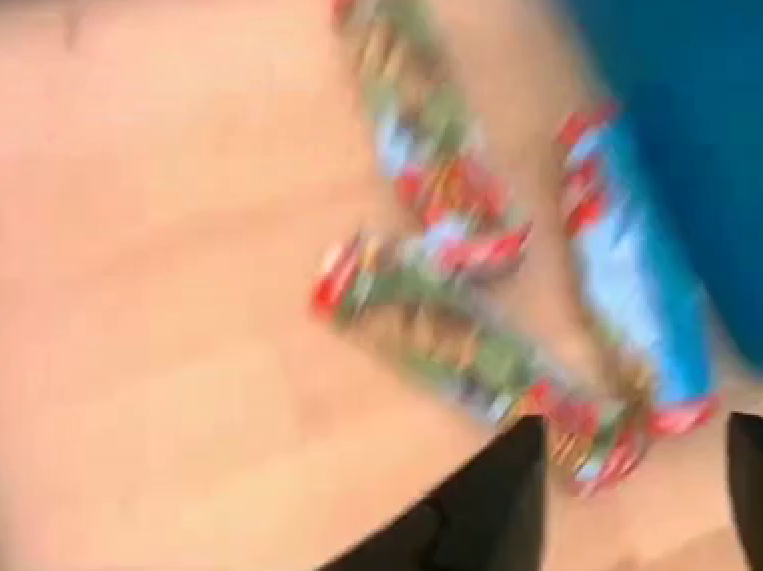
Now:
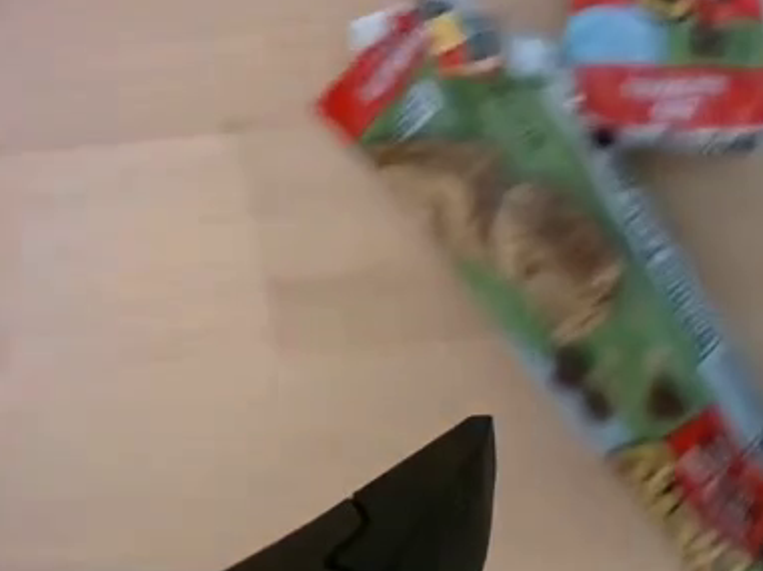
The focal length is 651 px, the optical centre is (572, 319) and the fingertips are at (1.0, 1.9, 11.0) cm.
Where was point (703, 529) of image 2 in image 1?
[559, 436]
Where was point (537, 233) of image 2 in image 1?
[432, 322]
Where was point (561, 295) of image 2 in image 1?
[450, 343]
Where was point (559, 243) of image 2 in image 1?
[448, 319]
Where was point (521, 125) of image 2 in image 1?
[412, 284]
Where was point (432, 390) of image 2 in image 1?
[392, 430]
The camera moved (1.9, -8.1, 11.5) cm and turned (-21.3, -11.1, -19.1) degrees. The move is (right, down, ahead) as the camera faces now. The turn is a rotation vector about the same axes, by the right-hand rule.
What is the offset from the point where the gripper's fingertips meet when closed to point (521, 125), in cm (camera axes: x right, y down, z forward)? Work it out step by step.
Match in image 1: (412, 284)
Lens distortion: small
Corrected for the turn = (412, 284) rotated by (21.3, 11.1, 19.1) degrees = (595, -3)
Disparity in y = -3 - 125 = -128 px
Pixels from centre = -3 - 319 = -322 px
Depth = (focal length * move down - pixels from centre * move ahead) / disparity = (651 * (-8.1) - (-322) * 11.5) / (-128) = (-5273.1 - (-3703)) / (-128) = -1570.1 / (-128) = 12.3 cm
Right of the camera = (x - centre x) * depth / focal length = (521 - 572) * 12.3 / 651 = -1.0 cm
Down from the camera = (y - centre y) * depth / focal length = (125 - 319) * 12.3 / 651 = -3.7 cm
Offset = (right, down, depth) - fingertips = (-1.0, -3.7, 12.3) - (1.0, 1.9, 11.0) = (-2.0, -5.6, 1.3) cm
If I closed now, would that point be between the fingertips? no
